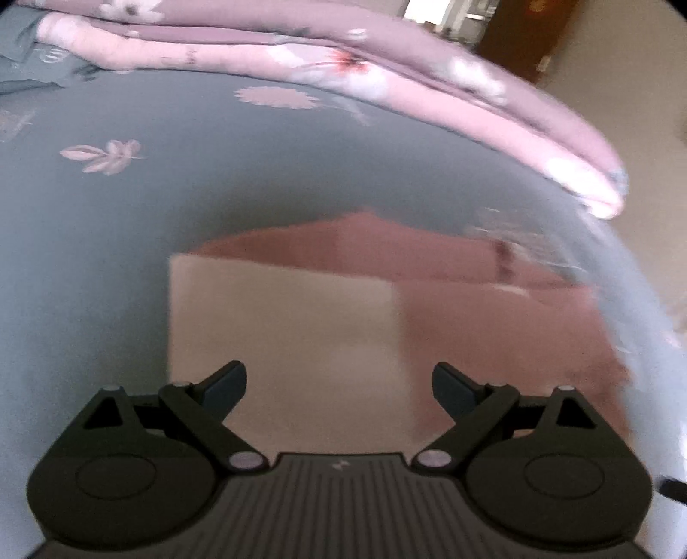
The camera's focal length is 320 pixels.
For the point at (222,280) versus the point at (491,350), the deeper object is the point at (491,350).
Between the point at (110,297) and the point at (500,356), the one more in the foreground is the point at (110,297).
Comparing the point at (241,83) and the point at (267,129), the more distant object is the point at (241,83).
